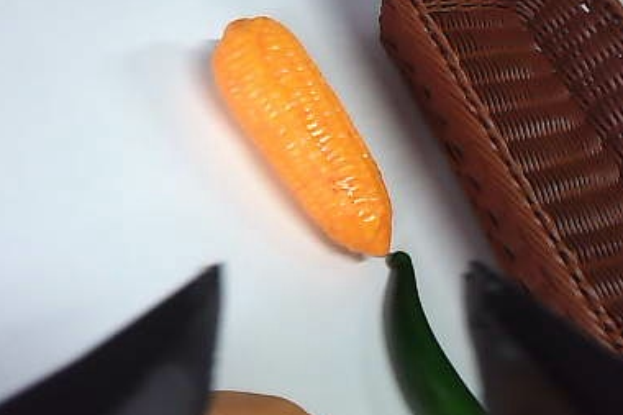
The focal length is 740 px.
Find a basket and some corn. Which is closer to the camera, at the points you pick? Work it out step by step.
Basket: at (612, 202), depth ≈ 46.1 cm
Corn: at (279, 97), depth ≈ 35.2 cm
Compare the depths: 35.2 < 46.1
Closer to the camera: corn
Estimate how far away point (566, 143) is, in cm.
47.2
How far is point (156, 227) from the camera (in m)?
0.337
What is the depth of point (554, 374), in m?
0.091
